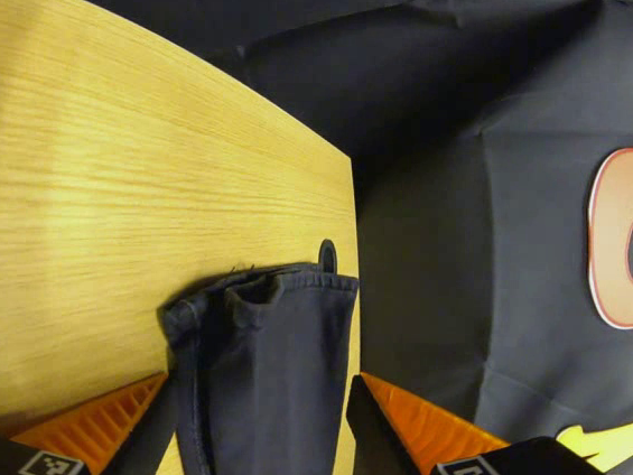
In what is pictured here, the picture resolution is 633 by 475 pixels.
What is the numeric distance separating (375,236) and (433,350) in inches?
7.33

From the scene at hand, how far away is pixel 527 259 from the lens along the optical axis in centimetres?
38.6

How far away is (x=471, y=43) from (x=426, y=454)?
19.99 inches

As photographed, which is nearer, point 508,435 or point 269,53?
point 508,435

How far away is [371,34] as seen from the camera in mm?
431

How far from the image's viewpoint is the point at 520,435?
15.13 inches

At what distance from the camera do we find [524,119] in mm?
373

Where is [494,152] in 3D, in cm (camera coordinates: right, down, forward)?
(22.1, -11.7, 39.3)

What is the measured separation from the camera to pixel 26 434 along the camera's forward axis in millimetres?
63

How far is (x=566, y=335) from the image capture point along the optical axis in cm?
36.8

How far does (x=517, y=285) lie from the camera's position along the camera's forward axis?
0.392m

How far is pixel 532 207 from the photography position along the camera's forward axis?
38.1 cm

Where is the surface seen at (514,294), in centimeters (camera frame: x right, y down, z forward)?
(24.8, 7.7, 39.3)

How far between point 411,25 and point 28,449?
57.2 cm

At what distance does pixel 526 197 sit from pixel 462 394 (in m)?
0.301

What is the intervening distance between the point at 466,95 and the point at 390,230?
225mm

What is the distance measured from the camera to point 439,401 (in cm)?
43.1

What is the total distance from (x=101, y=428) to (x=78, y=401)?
19 millimetres

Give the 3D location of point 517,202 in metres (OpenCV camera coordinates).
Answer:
(0.246, -0.049, 0.388)
